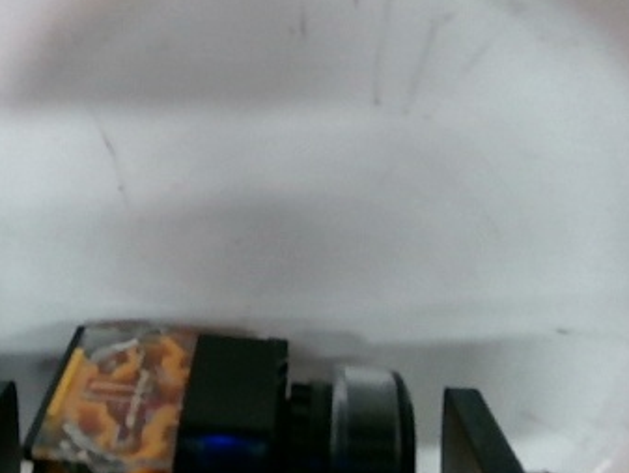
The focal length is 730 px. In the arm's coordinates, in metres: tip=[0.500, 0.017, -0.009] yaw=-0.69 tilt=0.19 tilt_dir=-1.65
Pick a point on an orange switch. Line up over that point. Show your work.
Orange switch: pixel (217, 447)
Spot straight below the gripper: (237, 404)
Offset right in the picture ≈ -0.005 m
Offset up in the picture ≈ 0.019 m (measured parallel to the ground, though from here the point appears below the landing spot)
Picture right, in the arm's axes = (cos(yaw), sin(yaw)) = (cos(-0.69), sin(-0.69)) = (0.771, -0.637)
Picture up, in the arm's axes = (-sin(yaw), cos(yaw)) = (0.637, 0.771)
Move = offset right · picture right + offset up · picture up = -0.005 · (0.771, -0.637) + 0.019 · (0.637, 0.771) = (0.008, 0.018) m
Goal = tip + move = (0.500, 0.017) + (0.008, 0.018) = (0.508, 0.035) m
Length of the move = √(0.008² + 0.018²) = 0.01970 m
Lined up before the move (within 0.02 m)? 0.01970 < 0.02, so yes
